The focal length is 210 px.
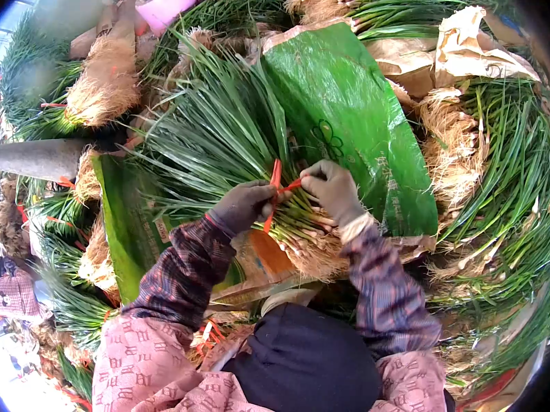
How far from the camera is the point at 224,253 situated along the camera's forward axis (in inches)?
12.41

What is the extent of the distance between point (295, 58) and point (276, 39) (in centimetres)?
8.3

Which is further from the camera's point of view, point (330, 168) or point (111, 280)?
point (111, 280)

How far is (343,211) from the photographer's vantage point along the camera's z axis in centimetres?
31.2

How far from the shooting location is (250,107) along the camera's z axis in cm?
42.3

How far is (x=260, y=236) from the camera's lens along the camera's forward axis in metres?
0.560

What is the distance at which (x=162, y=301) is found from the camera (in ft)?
0.854

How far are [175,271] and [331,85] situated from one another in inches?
15.98

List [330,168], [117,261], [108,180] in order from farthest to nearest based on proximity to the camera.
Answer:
[108,180]
[117,261]
[330,168]

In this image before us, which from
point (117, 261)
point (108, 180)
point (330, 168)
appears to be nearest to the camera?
point (330, 168)

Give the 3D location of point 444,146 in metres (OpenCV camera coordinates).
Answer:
(0.310, -0.107, 0.280)

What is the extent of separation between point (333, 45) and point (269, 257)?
52.6 cm

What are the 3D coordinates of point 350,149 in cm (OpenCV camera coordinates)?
(15.3, -11.3, 39.5)

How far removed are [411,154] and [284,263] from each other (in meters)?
0.406

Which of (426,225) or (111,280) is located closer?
(426,225)

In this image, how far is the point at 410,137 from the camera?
30.0 centimetres

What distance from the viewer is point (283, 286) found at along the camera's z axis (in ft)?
1.790

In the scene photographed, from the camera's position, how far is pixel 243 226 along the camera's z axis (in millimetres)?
337

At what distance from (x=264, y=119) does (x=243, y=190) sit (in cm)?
17.9

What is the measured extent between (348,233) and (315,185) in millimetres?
95

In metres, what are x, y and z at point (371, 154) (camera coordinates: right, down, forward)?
(0.190, -0.100, 0.376)

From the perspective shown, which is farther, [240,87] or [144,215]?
[144,215]

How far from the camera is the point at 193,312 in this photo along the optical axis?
0.285m
